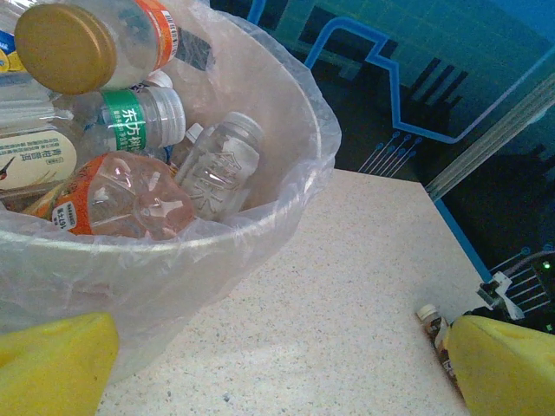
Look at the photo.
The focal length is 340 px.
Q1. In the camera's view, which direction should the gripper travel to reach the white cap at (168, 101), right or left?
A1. left

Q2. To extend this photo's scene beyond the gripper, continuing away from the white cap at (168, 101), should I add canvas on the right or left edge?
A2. right

